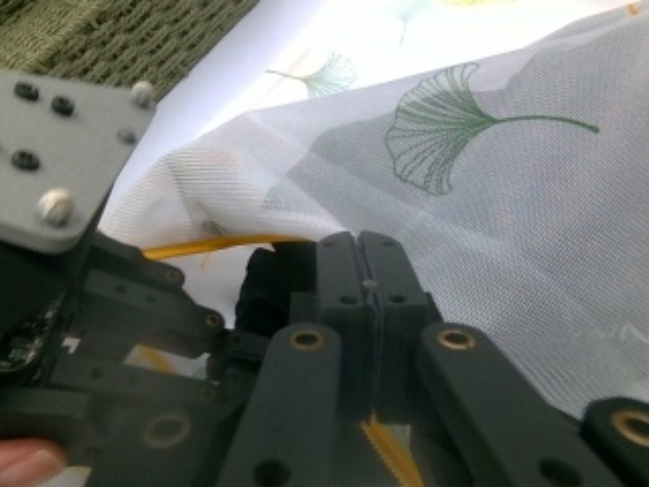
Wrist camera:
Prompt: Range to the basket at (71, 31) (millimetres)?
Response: Roughly 259 millimetres

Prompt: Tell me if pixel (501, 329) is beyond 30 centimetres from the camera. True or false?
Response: False

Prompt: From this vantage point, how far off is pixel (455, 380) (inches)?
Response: Roughly 2.4 inches

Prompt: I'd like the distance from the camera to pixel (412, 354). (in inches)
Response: Roughly 3.2 inches

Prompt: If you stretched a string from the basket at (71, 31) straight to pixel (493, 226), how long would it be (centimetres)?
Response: Roughly 26.3 centimetres

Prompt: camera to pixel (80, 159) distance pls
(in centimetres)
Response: Roughly 9.0 centimetres

